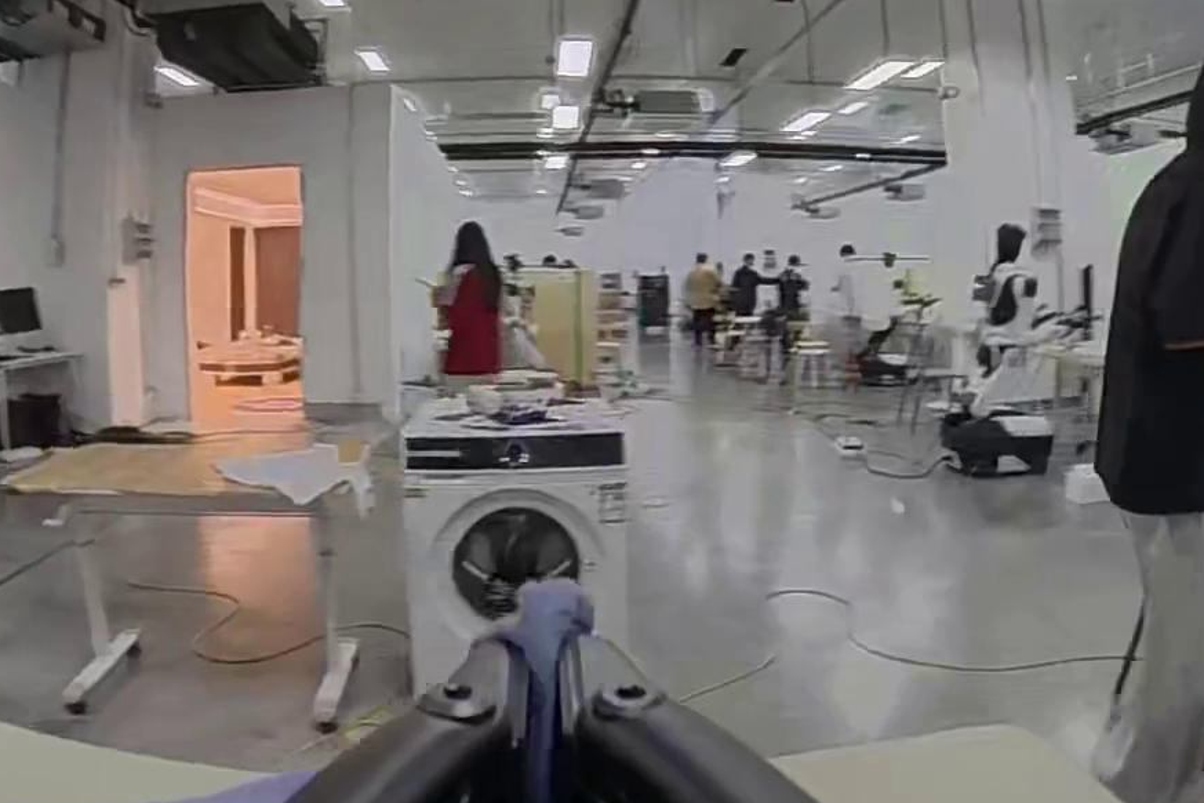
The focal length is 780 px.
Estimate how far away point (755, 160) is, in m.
8.60
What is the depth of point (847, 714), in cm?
203.1
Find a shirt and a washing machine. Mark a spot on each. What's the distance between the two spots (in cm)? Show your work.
Shirt: pixel (1160, 458), depth ≈ 117.7 cm
Washing machine: pixel (508, 502), depth ≈ 201.6 cm
Gap in the image plane ≈ 128.5 cm
Depth gap = 201.6 - 117.7 = 83.9 cm
Distance = √(gap in the image plane² + depth gap²) = √(128.5² + 83.9²) = 153.5 cm
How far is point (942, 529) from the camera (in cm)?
354.8
